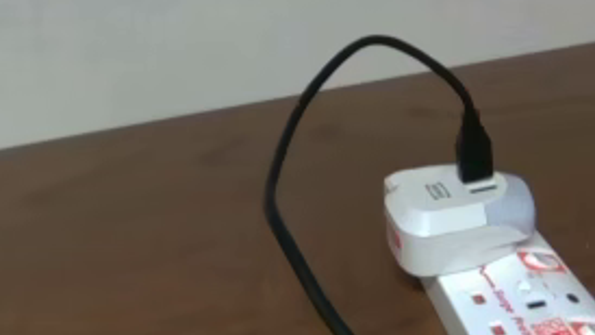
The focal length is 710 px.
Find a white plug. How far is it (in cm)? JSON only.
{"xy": [457, 225], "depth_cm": 33.0}
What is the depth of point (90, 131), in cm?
61.5
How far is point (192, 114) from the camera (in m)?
0.62
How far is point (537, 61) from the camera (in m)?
0.60
